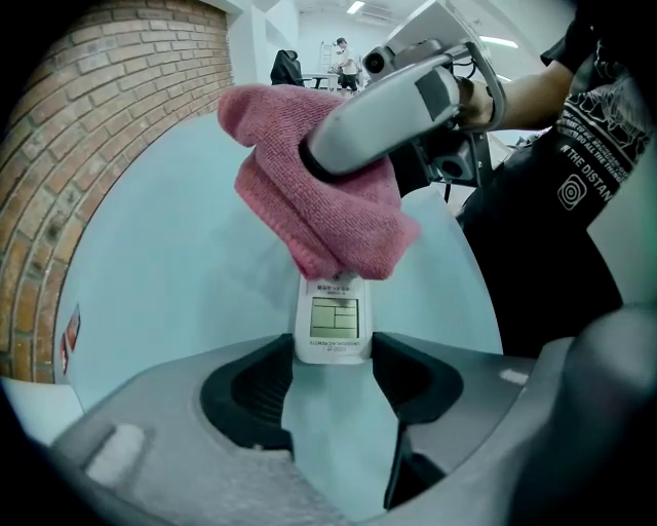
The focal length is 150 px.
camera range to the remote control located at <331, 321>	7.2 cm
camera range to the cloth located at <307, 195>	7.3 cm
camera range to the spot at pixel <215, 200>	15.4 cm
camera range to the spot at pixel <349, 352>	6.6 cm
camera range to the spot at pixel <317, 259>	9.7 cm
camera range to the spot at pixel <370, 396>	8.7 cm
